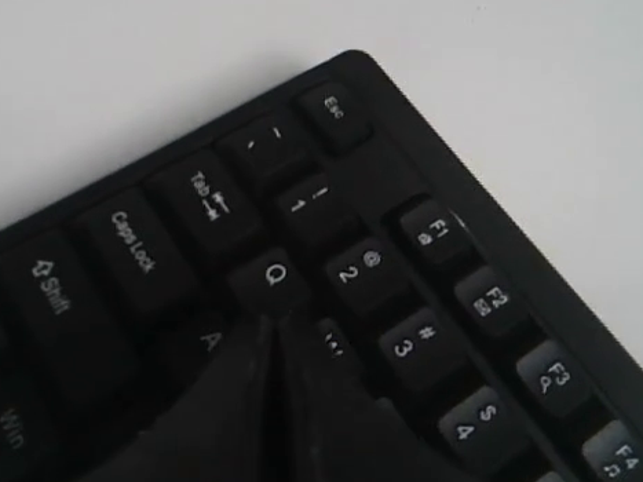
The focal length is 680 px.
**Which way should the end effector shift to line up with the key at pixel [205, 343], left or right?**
left

